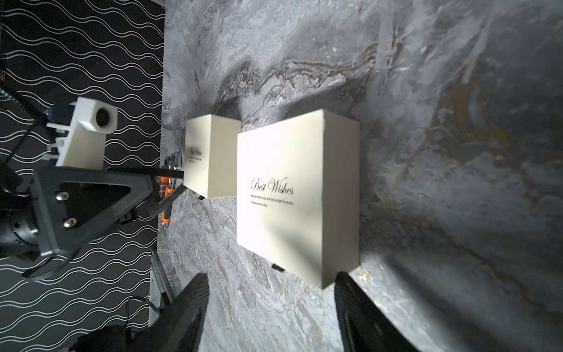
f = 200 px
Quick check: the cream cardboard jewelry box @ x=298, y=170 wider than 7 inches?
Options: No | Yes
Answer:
No
